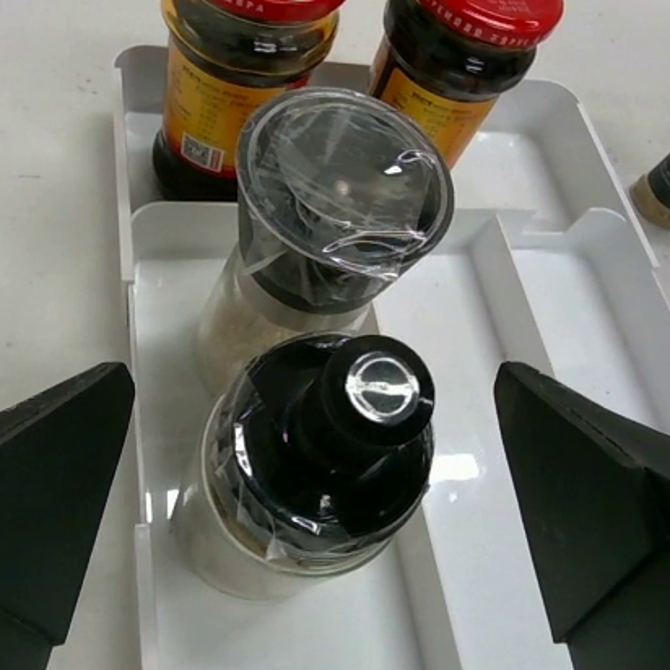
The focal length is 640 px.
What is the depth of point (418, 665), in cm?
24.2
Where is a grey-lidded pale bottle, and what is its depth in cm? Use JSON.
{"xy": [342, 200], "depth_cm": 16.5}
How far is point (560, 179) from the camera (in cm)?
39.7
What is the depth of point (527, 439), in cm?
12.7
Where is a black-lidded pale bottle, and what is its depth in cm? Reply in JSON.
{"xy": [319, 469], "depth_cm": 14.5}
